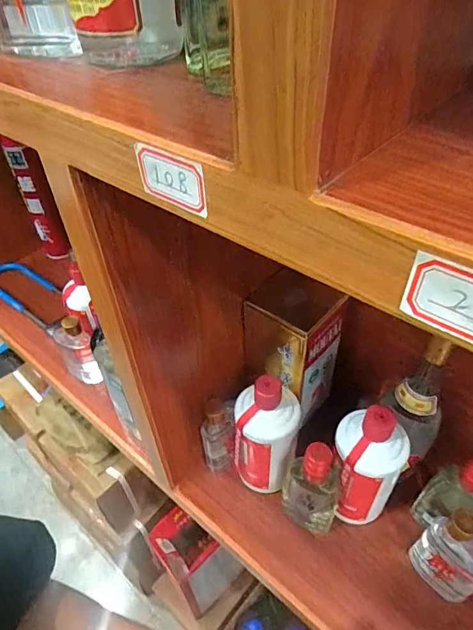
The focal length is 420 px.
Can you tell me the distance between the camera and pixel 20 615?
0.311m

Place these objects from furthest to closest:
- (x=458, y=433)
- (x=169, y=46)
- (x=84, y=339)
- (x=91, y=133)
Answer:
1. (x=84, y=339)
2. (x=458, y=433)
3. (x=169, y=46)
4. (x=91, y=133)

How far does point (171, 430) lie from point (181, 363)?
104 mm

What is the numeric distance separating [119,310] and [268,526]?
32.8 cm

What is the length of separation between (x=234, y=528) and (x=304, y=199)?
1.607 ft

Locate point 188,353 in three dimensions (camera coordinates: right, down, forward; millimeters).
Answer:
(-55, 44, 483)

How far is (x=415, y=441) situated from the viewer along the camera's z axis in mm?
517

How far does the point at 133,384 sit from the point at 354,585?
0.342 meters

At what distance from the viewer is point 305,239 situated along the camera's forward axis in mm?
158

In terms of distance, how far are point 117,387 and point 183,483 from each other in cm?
15.4

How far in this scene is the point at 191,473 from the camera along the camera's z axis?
0.552m

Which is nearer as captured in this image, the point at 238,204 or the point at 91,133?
the point at 238,204

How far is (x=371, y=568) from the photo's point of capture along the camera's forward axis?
49.1 cm

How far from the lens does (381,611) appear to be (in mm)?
454

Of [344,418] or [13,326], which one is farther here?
[13,326]

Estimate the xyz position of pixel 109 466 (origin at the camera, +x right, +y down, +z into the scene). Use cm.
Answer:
(-28.2, 33.6, 93.5)

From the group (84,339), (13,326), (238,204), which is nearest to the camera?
(238,204)

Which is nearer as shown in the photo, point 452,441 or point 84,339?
point 452,441

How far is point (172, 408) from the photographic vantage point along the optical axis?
52.7 centimetres

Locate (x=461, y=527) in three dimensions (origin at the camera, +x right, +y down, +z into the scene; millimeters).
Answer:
(213, 202, 400)

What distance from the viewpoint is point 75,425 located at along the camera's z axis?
0.924 meters

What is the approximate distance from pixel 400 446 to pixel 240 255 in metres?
0.260

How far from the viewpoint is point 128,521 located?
105.6 cm
